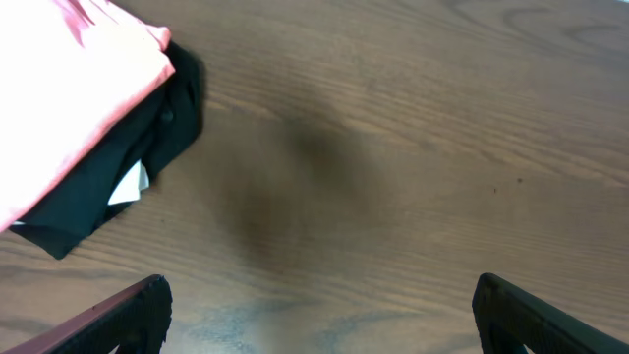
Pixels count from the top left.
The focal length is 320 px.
Fingertips: closer than 10 cm to the black fabric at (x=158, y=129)?
nope
Left or right of the claw is the pink cloth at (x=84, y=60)?
Easy: left.
The pink cloth is how far from the camera in centimeters?
22.0 cm from the camera.
Measure how far the pink cloth sits above or below the gripper's centerline in the wrist view. [centimeters]
4.9 cm up in the tool frame.
